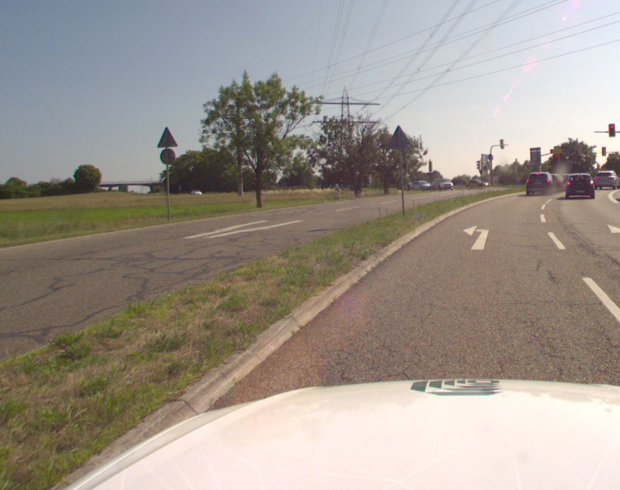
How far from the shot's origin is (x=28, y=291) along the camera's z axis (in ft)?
28.6

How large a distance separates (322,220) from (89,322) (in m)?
12.5

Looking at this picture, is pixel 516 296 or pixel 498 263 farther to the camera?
pixel 498 263

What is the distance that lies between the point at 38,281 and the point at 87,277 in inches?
25.0

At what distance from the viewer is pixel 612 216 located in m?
16.1

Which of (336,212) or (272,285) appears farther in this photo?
(336,212)

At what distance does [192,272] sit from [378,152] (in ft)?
128

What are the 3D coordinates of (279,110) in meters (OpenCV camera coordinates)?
(-1.49, -7.16, 29.96)

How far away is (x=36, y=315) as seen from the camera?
7227mm

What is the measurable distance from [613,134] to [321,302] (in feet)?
175

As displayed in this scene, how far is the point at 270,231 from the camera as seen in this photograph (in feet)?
51.8

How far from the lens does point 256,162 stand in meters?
30.9

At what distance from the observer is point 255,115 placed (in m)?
27.7

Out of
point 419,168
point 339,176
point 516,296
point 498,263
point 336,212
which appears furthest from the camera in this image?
point 419,168

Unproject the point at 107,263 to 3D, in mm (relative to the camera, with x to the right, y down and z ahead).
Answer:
(-3435, 249, 11099)

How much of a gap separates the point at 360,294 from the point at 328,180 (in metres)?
34.1

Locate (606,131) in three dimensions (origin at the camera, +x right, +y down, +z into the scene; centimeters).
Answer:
(3023, -1124, 4958)

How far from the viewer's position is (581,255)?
8.92 m

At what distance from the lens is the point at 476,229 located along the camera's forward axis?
1371 cm

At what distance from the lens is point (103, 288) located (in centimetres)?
866

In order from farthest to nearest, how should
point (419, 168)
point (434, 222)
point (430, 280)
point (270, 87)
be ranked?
point (419, 168)
point (270, 87)
point (434, 222)
point (430, 280)

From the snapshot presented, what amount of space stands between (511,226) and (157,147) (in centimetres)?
1327

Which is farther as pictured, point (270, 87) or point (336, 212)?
point (270, 87)
